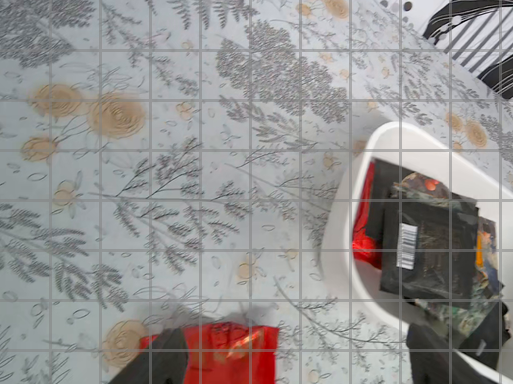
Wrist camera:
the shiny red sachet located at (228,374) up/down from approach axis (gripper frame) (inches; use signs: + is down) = +4
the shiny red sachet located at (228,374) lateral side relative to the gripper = left
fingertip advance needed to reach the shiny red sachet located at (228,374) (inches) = 2
